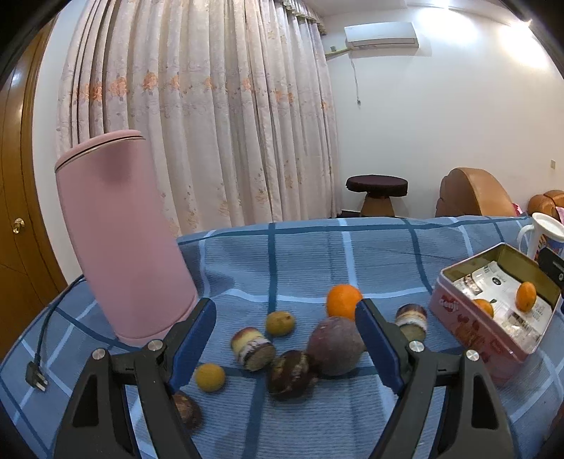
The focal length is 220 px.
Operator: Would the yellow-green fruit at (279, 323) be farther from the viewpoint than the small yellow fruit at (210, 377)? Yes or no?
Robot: yes
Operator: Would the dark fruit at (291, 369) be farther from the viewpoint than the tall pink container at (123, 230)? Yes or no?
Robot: no
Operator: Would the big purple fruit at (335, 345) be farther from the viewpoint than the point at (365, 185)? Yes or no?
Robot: no
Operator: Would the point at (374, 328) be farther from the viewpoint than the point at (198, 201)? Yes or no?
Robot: no
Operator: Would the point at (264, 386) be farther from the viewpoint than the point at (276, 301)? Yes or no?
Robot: no
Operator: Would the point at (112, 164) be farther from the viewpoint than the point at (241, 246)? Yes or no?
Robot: no
